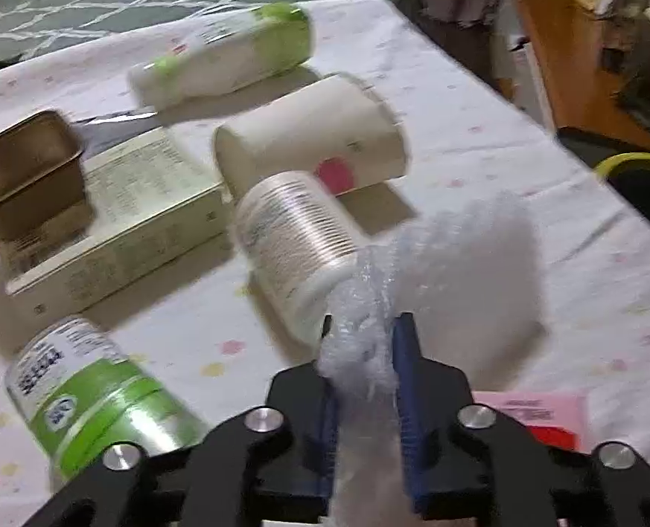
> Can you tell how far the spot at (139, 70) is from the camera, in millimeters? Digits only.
290
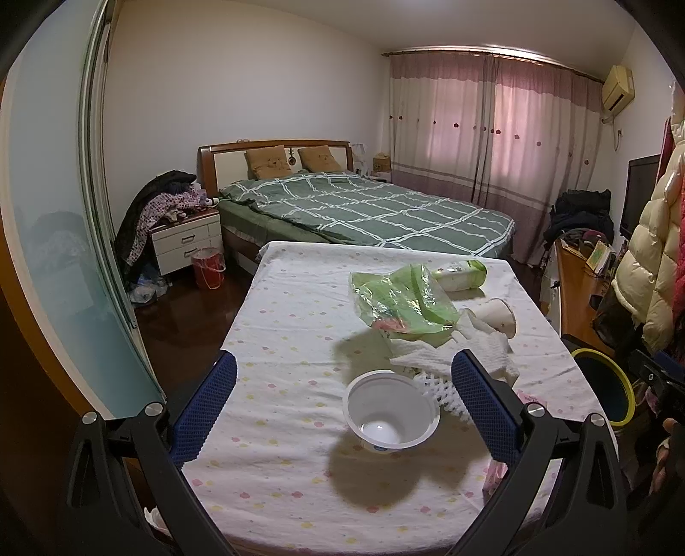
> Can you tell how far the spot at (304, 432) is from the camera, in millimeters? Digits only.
247
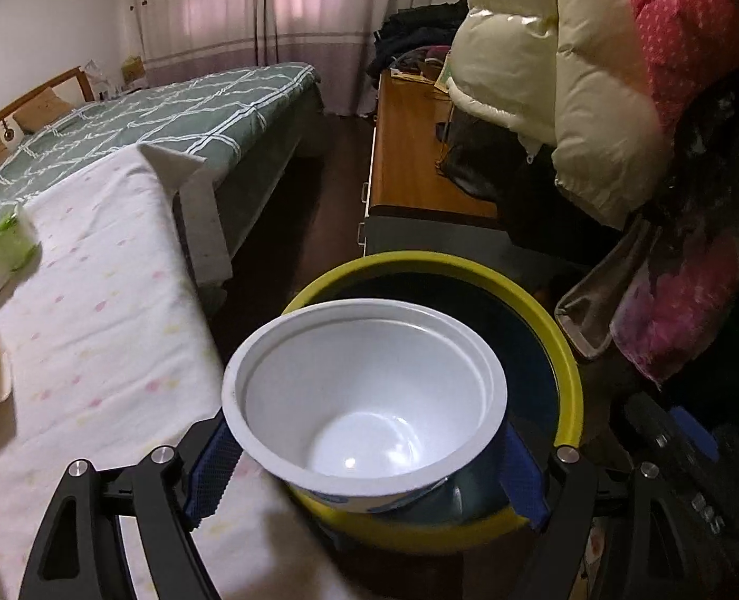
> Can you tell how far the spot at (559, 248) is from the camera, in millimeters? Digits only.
363
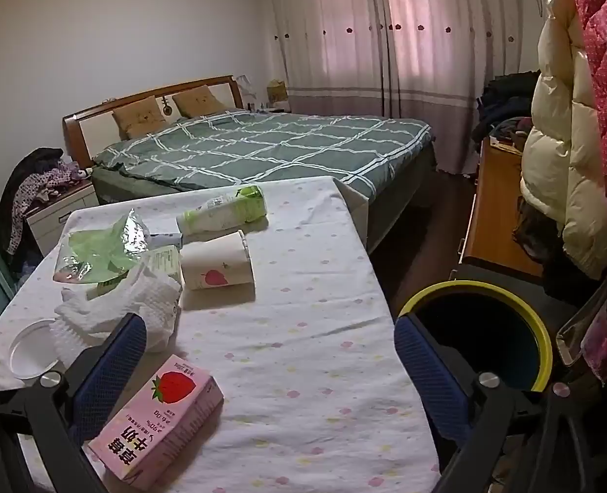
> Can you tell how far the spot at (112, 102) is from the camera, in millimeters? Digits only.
1950
